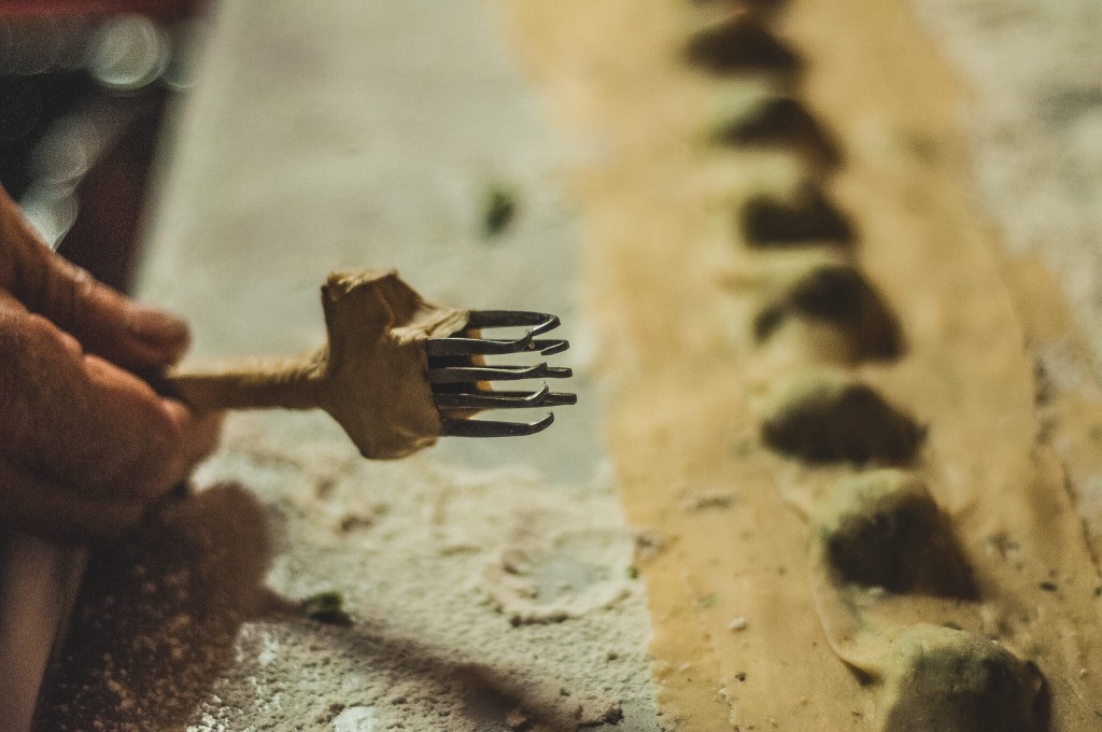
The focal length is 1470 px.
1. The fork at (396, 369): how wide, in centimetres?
5.1 cm.
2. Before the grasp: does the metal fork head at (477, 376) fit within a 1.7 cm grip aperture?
No.
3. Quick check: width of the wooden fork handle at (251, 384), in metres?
0.015 m.
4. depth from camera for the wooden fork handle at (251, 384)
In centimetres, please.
43.9 cm.
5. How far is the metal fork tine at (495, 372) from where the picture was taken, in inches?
16.1 in.
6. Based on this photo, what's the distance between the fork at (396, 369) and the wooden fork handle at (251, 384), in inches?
2.2 in.
